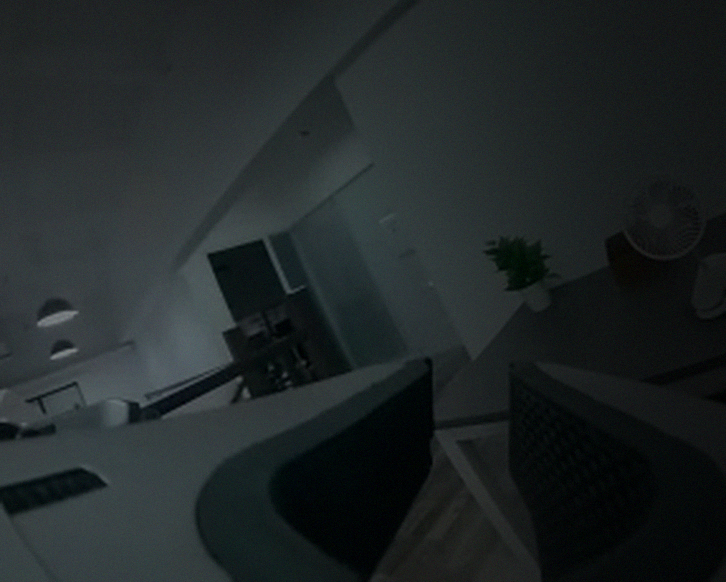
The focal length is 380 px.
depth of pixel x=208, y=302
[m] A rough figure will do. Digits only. 4.7
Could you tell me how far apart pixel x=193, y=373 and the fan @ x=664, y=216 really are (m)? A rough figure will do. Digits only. 5.5
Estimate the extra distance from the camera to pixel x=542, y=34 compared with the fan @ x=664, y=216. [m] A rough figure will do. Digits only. 0.6
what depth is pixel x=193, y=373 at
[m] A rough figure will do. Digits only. 5.1
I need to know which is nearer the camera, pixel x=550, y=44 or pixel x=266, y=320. pixel x=550, y=44
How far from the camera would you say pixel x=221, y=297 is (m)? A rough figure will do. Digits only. 4.7
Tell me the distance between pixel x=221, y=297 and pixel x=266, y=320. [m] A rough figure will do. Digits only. 0.6
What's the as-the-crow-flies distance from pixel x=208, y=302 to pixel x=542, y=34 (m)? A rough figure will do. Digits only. 4.5
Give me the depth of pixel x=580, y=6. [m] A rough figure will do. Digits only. 0.9
